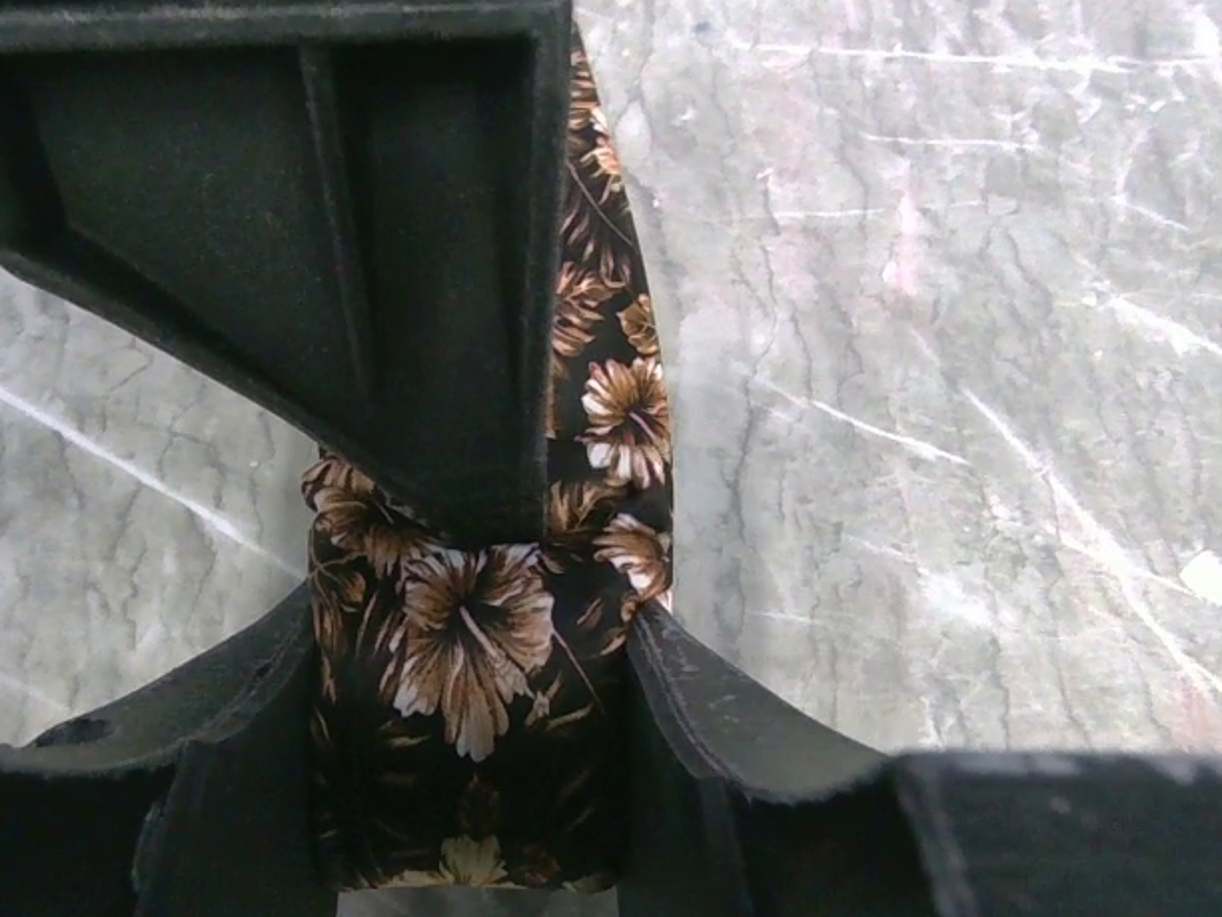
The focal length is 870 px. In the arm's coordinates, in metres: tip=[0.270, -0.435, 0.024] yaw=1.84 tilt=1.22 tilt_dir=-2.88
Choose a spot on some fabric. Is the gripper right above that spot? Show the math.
Fabric: at (466, 724)
Going straight down, the gripper lands at: (489, 580)
Offset right in the image: about -0.001 m
Offset up in the image: about -0.027 m
Image right, in the arm's axes = (cos(yaw), sin(yaw)) = (cos(1.84), sin(1.84)) = (-0.266, 0.964)
Image up, in the arm's axes = (-sin(yaw), cos(yaw)) = (-0.964, -0.266)
Move = offset right * image right + offset up * image up = -0.001 * (-0.266, 0.964) + (-0.027) * (-0.964, -0.266) = (0.026, 0.006) m
Target = tip + move = (0.270, -0.435) + (0.026, 0.006) = (0.296, -0.429) m
Length of the move = sqrt(0.026^2 + 0.006^2) = 0.027 m
Lined up (within 0.02 m)? 0.027 >= 0.02, so no
